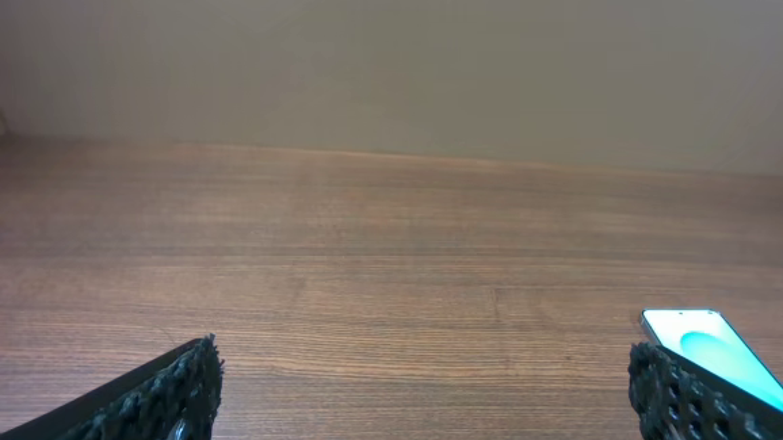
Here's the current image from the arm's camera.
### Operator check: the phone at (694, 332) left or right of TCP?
Right.

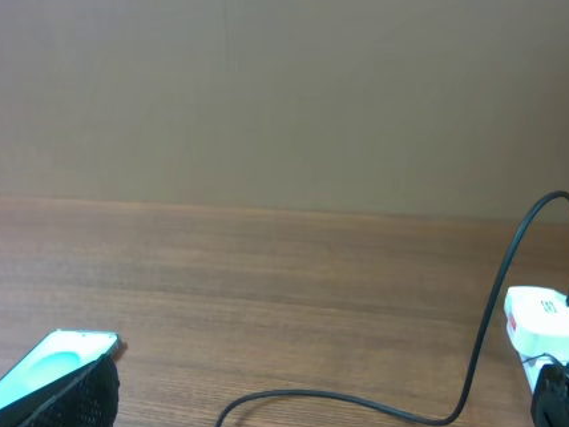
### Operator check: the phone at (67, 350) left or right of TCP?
Left.

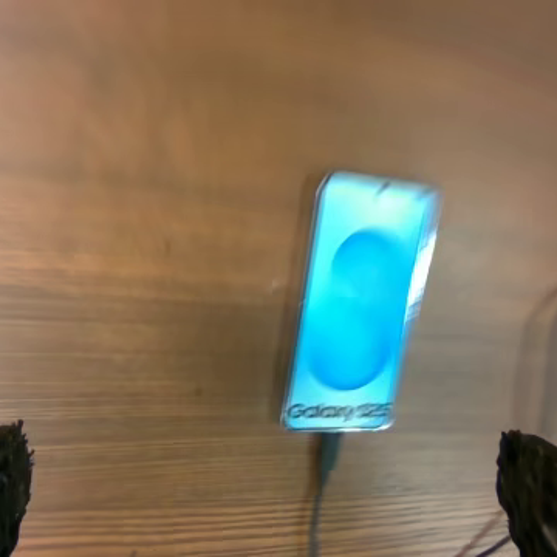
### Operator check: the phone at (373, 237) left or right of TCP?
Right.

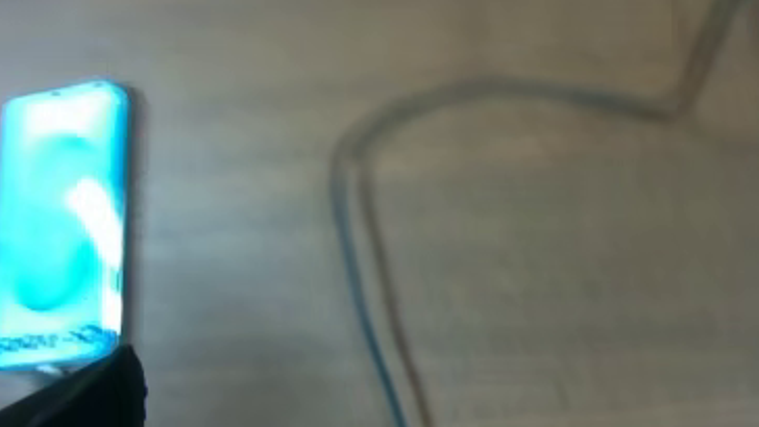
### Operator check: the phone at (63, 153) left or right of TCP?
Left.

